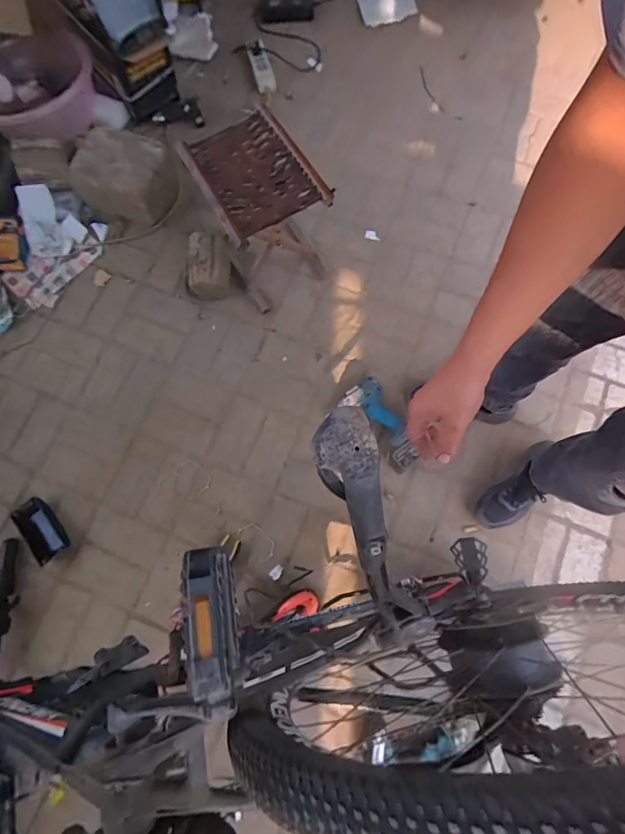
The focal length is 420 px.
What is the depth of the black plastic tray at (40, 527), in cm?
102.1
